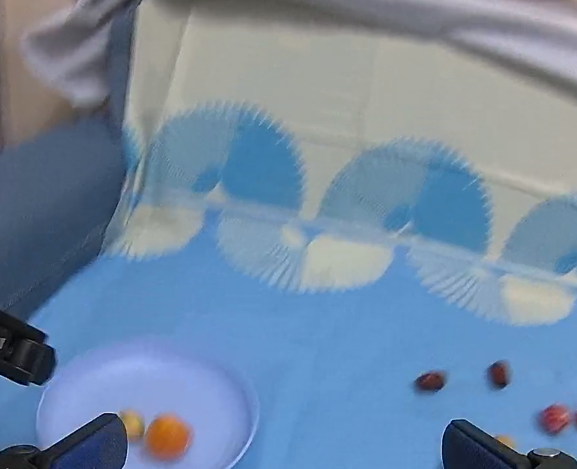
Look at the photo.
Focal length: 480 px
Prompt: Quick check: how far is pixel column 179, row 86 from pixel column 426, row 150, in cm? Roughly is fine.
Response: 40

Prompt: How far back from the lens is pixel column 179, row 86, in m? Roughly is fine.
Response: 0.76

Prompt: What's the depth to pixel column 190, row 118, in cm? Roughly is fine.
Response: 76

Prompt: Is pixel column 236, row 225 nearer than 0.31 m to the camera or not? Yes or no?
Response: No

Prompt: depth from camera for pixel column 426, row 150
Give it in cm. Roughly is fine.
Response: 73

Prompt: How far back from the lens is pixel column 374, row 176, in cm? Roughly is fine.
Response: 75

